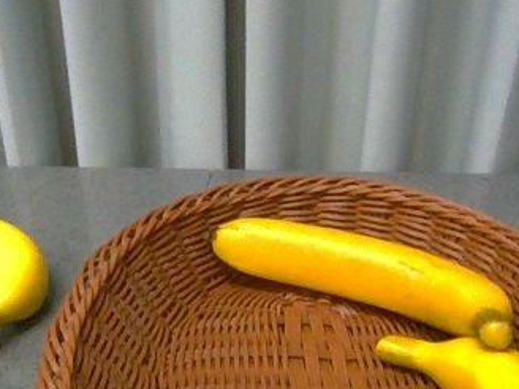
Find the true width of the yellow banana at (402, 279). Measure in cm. My estimate is 3.7 cm.
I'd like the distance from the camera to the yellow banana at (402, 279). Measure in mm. Approximately 354 mm.
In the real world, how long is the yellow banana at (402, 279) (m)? Best guess, 0.177 m.
